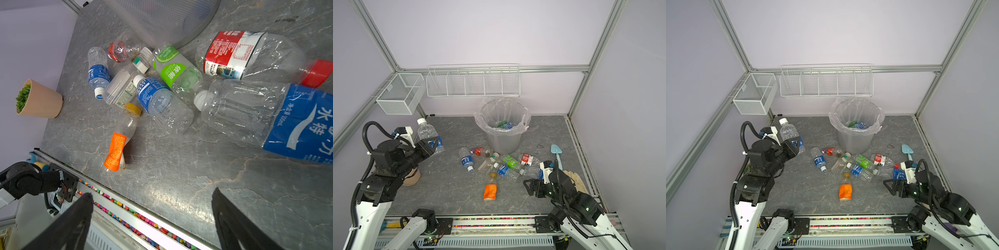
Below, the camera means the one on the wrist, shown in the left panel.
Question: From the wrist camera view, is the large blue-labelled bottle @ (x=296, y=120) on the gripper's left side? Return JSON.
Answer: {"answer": false}

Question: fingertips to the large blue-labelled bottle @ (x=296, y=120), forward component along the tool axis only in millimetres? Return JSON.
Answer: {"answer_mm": 86}

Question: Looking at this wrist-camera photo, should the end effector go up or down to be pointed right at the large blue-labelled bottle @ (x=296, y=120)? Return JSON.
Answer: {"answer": "up"}

